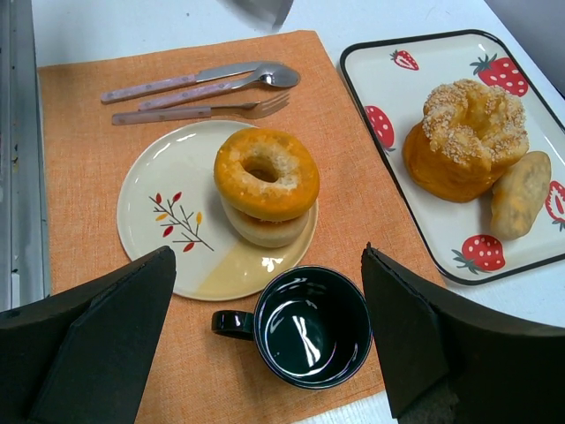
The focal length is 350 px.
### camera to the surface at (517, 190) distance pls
Somewhere near 0.367 meters.

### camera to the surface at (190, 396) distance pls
Somewhere near 0.294 meters.

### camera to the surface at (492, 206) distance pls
Somewhere near 0.382 meters.

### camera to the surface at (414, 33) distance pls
Somewhere near 0.527 meters.

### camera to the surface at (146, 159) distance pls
Somewhere near 0.379 meters.

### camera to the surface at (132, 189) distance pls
Somewhere near 0.364 meters.

